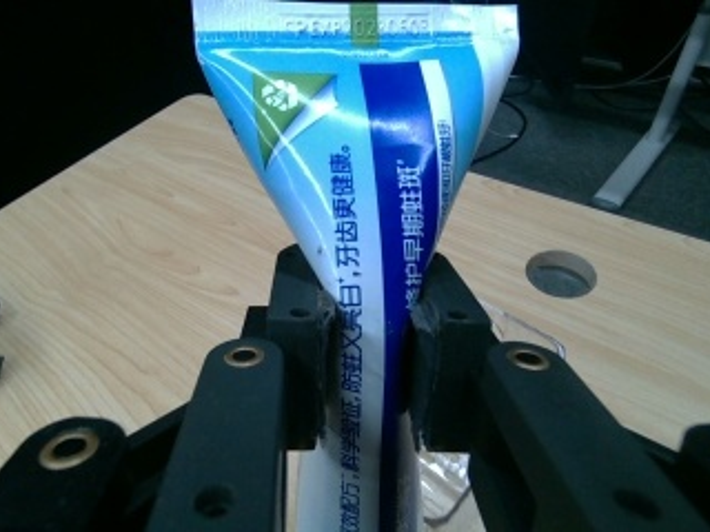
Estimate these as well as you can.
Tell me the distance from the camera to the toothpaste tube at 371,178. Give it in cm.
8.1 cm
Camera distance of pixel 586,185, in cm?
138.3 cm
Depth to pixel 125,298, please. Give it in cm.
40.6 cm
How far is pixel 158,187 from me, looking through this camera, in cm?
51.7 cm
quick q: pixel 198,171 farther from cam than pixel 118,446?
yes
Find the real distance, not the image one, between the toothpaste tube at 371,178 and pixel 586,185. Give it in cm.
146.4 cm
